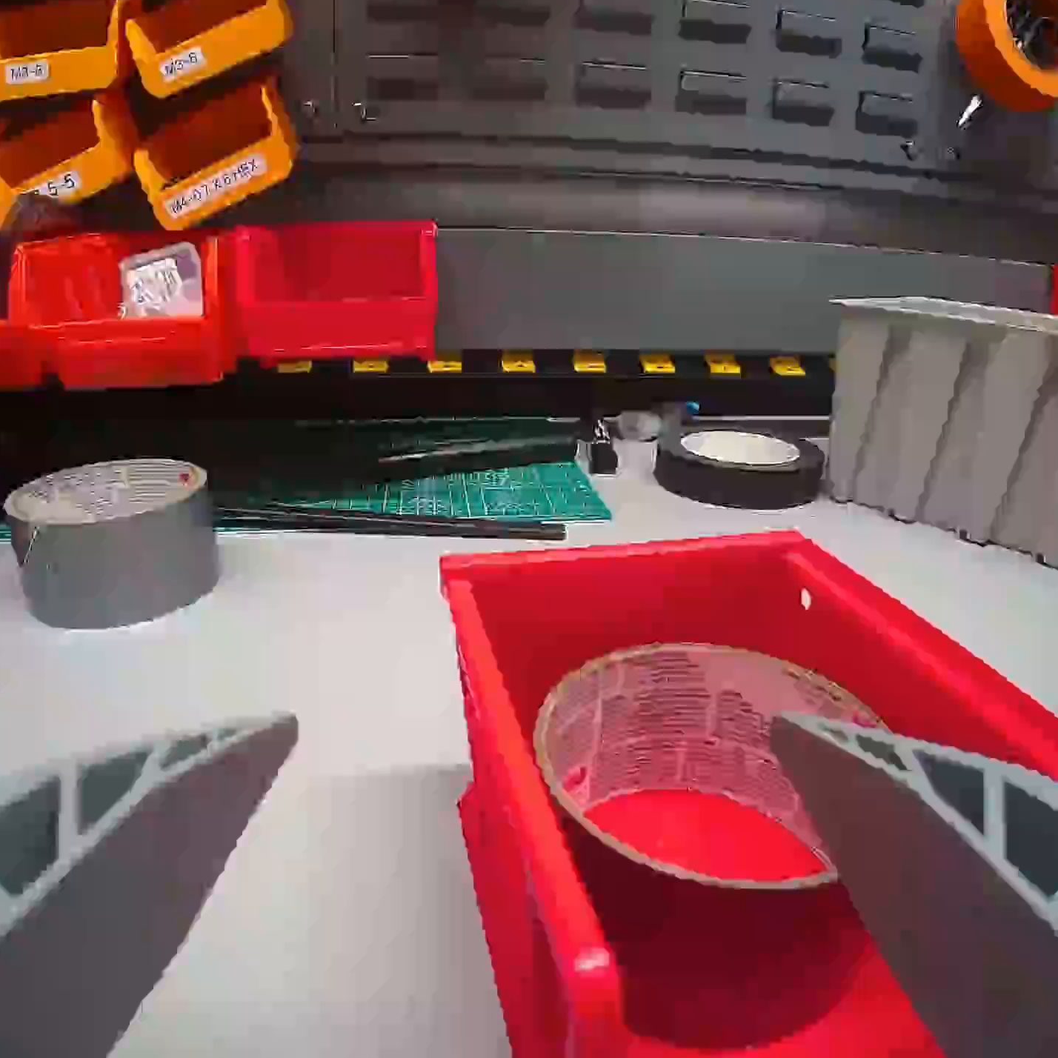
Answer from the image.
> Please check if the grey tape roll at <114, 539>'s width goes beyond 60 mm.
Yes.
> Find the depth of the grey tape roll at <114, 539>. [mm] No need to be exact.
282 mm.
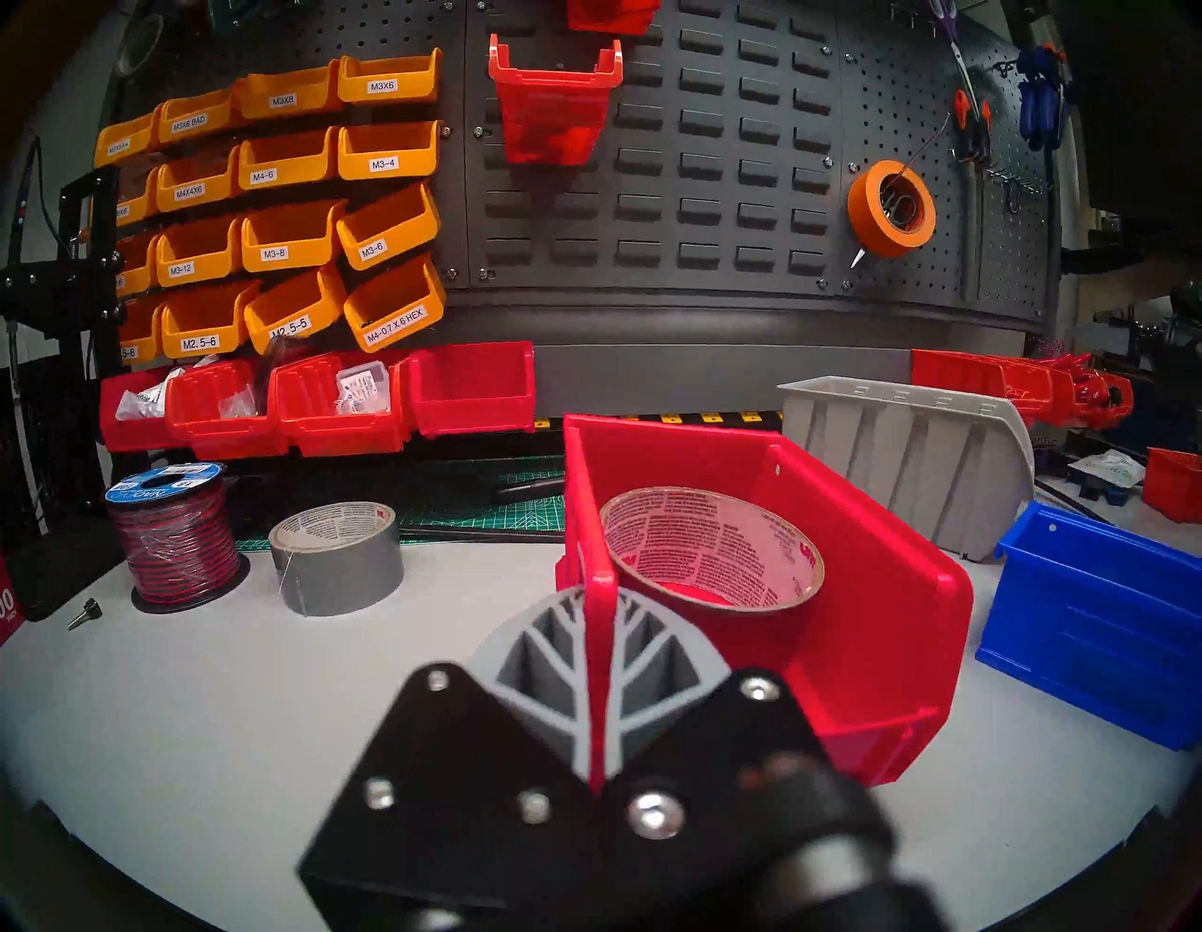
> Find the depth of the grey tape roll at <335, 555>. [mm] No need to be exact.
281 mm.
